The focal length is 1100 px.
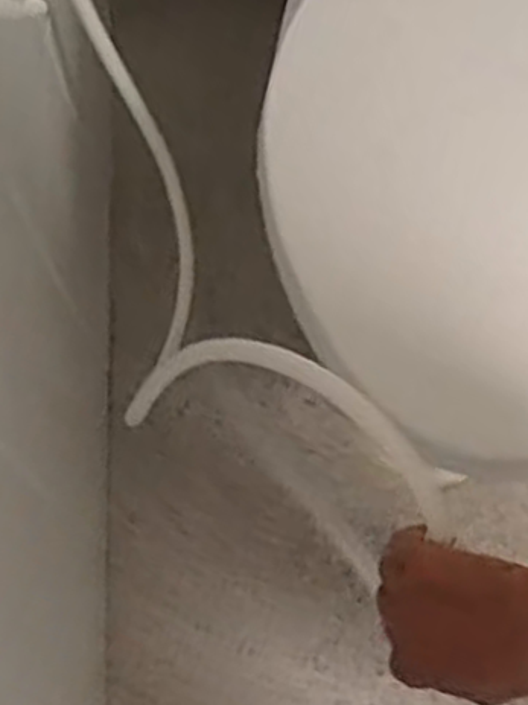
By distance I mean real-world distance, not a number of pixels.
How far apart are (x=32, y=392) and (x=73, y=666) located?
0.301 meters

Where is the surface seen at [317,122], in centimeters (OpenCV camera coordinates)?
(4.3, -18.1, 88.1)

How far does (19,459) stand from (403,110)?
1.925 feet

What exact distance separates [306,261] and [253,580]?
0.435 metres

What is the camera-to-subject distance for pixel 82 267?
1.219 meters

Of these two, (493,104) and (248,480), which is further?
(248,480)

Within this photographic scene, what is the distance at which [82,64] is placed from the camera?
1109 mm

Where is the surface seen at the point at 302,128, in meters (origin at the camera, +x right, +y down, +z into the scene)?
(0.031, -0.176, 0.879)

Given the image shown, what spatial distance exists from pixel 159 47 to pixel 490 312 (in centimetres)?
61.6

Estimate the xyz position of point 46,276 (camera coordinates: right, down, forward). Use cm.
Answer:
(-23.5, -8.1, 120.1)

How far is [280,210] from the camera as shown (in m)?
0.875

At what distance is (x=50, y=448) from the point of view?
1225mm

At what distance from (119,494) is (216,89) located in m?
0.505

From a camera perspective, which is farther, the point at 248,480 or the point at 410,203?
the point at 248,480

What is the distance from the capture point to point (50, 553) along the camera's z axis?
120.8 cm

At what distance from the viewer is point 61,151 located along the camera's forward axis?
3.776 ft

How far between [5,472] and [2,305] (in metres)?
0.181

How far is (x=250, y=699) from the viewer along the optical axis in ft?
3.665

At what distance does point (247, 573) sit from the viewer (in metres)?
1.165

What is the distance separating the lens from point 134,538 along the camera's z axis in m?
1.181

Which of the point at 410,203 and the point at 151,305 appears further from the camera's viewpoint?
the point at 151,305
